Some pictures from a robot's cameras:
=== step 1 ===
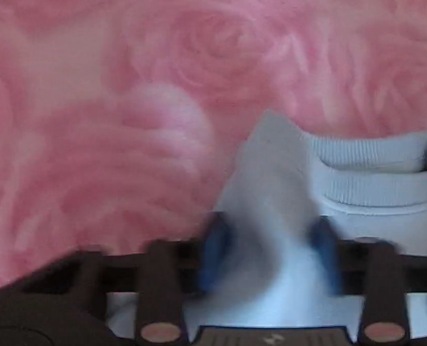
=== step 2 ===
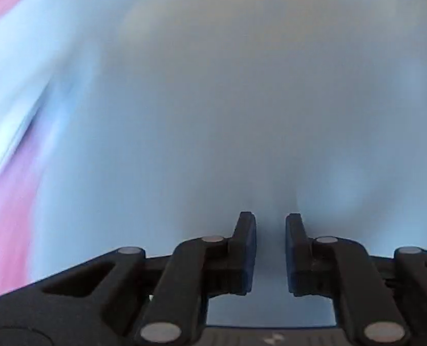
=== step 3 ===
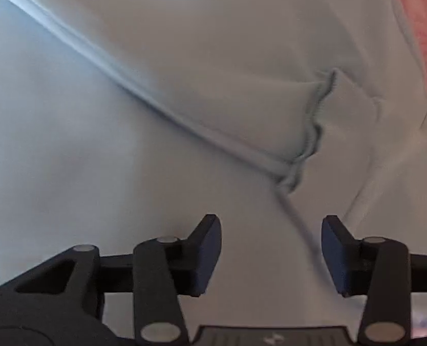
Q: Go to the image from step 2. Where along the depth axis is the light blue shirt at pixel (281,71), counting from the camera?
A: 20.2 cm
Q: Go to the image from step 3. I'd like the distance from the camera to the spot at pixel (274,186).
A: 21.5 cm
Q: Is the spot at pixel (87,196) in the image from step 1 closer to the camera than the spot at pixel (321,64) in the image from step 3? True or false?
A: true
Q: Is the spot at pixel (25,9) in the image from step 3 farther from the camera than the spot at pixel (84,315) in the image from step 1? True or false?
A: true
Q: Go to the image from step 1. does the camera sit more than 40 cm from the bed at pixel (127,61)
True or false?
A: false
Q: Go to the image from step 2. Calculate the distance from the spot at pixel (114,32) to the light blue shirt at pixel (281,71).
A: 12.3 cm
